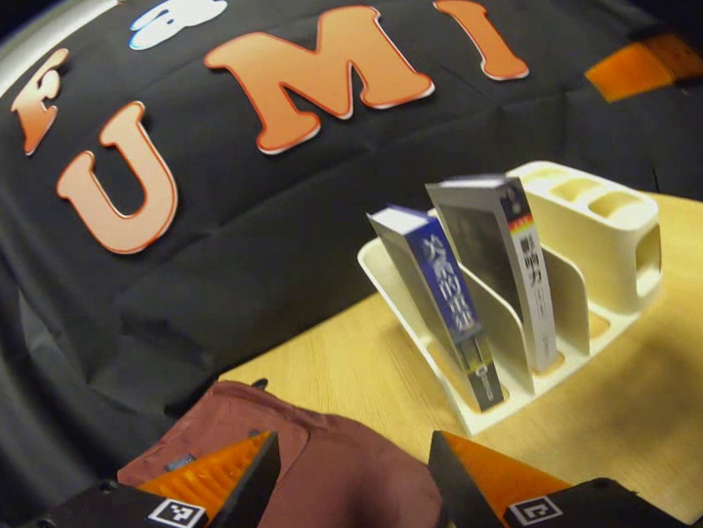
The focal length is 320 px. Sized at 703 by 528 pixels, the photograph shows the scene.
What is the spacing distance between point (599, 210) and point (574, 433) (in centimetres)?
30.4

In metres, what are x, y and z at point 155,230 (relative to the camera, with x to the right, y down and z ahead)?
(-0.387, -0.087, 0.534)

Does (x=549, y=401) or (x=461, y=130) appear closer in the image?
(x=549, y=401)

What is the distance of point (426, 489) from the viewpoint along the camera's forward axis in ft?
0.63

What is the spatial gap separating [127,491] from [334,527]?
0.753ft

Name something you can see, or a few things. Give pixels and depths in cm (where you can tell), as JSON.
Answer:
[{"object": "cream bookshelf rack", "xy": [605, 234], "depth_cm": 26.7}, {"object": "grey book", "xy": [518, 263], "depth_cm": 25.9}, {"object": "blue book", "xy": [449, 303], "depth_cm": 25.1}, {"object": "maroon schoolbag", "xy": [327, 516], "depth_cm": 19.3}, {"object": "light wooden table", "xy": [697, 400]}]

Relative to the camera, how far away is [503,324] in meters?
0.28

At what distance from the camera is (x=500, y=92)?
0.55 meters

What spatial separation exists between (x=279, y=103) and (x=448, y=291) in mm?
466

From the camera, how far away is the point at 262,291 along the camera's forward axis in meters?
0.63

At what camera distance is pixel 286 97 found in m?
0.47

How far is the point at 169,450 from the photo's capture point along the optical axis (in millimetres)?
305

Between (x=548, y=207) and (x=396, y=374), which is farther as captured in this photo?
(x=396, y=374)

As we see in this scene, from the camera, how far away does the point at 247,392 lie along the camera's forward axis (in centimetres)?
37.1

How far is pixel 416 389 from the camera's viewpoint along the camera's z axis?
0.38 m

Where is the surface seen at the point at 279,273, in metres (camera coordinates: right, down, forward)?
(-0.146, 0.020, 0.626)

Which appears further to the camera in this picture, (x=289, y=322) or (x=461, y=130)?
(x=289, y=322)

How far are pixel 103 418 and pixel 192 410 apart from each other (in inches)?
12.79
